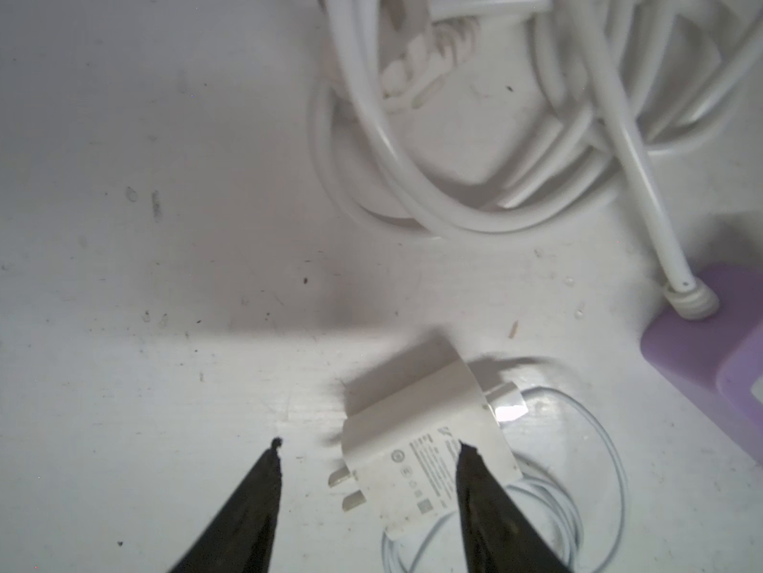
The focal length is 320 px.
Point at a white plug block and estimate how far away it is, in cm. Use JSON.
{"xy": [400, 438], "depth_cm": 12.4}
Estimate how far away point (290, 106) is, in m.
0.125
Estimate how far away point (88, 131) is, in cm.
12.7
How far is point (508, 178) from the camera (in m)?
0.128
